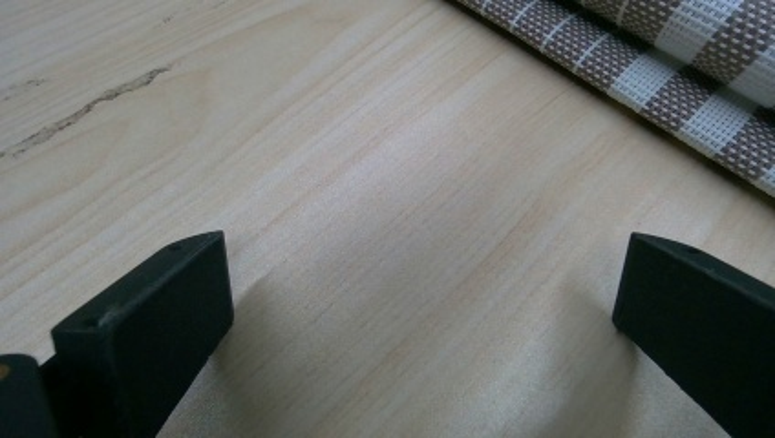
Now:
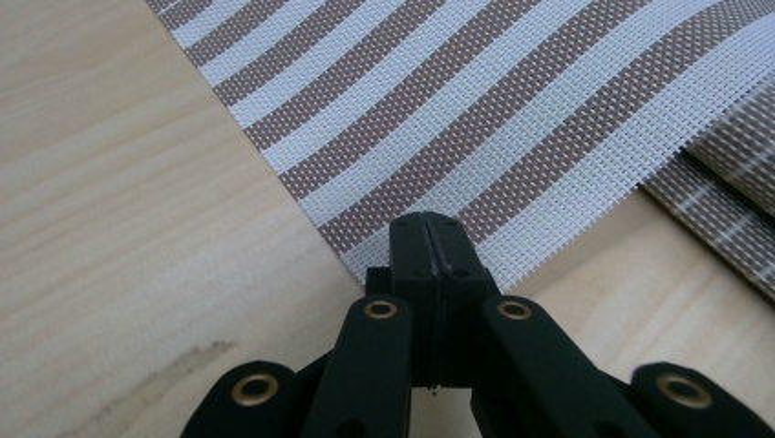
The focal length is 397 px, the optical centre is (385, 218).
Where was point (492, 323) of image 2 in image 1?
on the gripper
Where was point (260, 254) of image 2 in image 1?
[75, 30]
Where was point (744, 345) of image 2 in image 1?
[452, 43]
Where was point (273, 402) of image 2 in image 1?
on the gripper
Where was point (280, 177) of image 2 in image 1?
out of view
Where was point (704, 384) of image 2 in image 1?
on the gripper
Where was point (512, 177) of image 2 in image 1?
out of view
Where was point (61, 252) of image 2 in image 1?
out of view
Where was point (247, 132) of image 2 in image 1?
out of view
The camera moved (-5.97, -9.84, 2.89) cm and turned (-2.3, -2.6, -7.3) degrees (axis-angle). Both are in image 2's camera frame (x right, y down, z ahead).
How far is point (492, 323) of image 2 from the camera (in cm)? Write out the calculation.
Match in image 1: it moves with the camera, so can't triangulate
Estimated depth ≈ 6.6 cm
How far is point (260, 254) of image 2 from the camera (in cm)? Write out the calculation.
Match in image 1: (75, 30)
Lens distortion: small
Corrected for the turn = (75, 30) rotated by (2.3, 2.6, 7.3) degrees = (123, -20)
Disparity in y = -20 - 254 = -274 px
Pixels from centre = -20 - 218 = -238 px
Depth = (focal length * move down - pixels from centre * move ahead) / disparity = (397 * (-9.84) - (-238) * 2.89) / (-274) = (-3906.48 - (-687.82)) / (-274) = -3218.66 / (-274) = 11.7 cm
